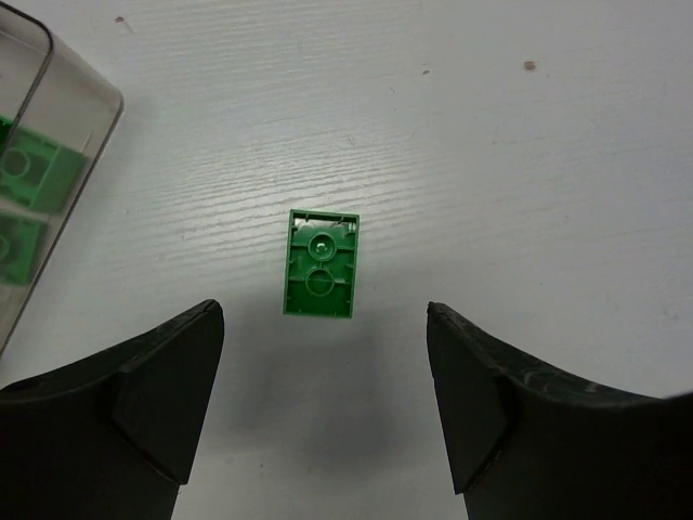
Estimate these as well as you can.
The dark green lego at 323,238 width?
0.031 meters
What is the true length of the dark green lego at 323,238, not its size in pixels?
0.047 meters
How far into the scene is the green brick at 20,233, counting from the camera?
0.184 meters
I want to know how far the dark green lego at 323,238 is from the green brick at 20,233.
0.133 meters
